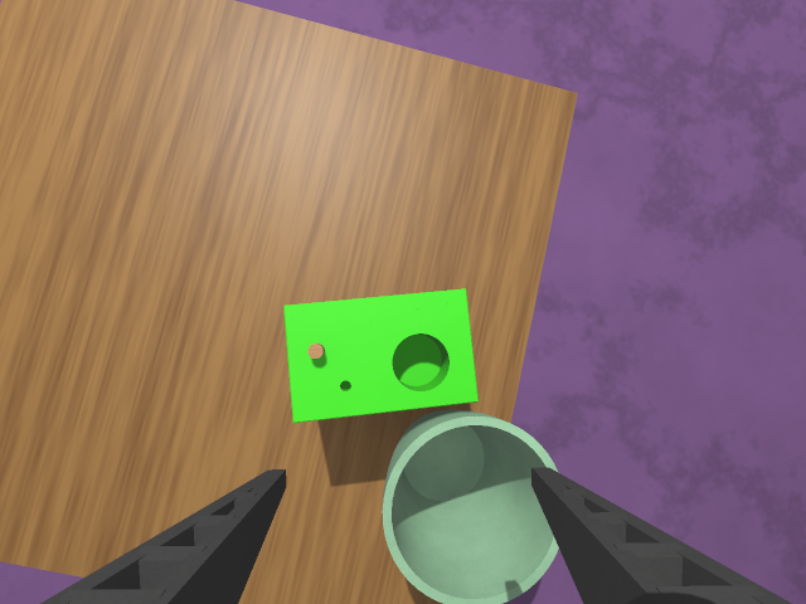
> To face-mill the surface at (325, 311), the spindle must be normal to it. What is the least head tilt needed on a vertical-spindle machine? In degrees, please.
0
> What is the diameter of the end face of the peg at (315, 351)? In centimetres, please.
0.7
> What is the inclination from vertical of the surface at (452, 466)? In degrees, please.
90
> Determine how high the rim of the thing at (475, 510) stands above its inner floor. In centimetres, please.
8.6
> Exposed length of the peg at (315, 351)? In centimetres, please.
0.7
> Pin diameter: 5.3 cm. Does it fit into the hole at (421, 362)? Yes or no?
No
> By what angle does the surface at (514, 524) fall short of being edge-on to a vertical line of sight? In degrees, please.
7
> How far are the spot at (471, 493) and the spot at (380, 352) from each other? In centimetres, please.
13.1
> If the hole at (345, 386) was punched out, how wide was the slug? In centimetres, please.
0.5
